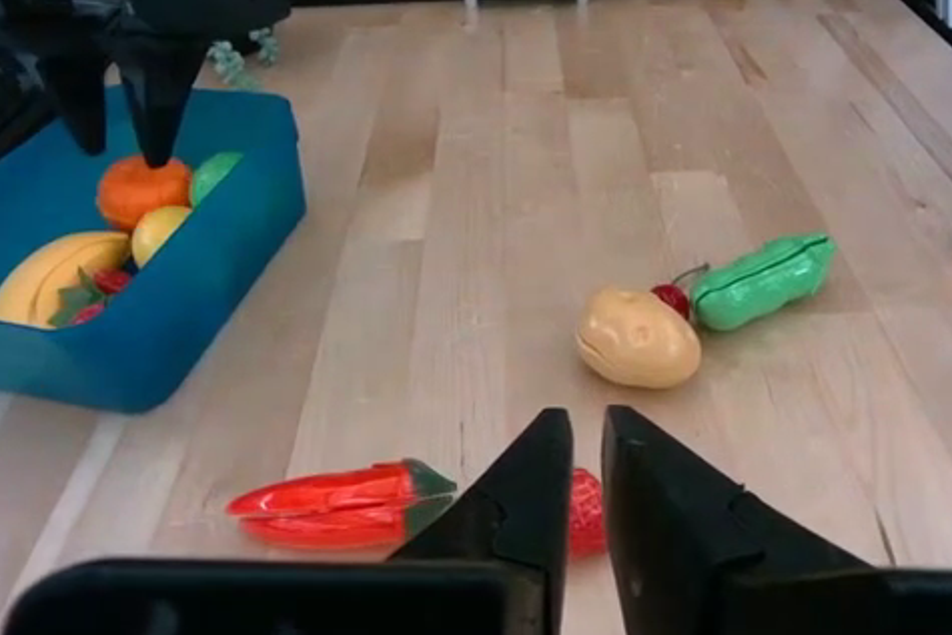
Q: Turn the image a quarter turn counterclockwise. Which of the pea pod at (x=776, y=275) or the red chili pepper at (x=389, y=485) would then be further right?
A: the red chili pepper
Q: In pixel coordinates, is x of the red chili pepper at (x=389, y=485) minus x of the pea pod positive or negative?
A: negative
Q: If a detector's box slid from the red chili pepper at (x=389, y=485) onto the pea pod by mistake, did it slide left or right?
A: right
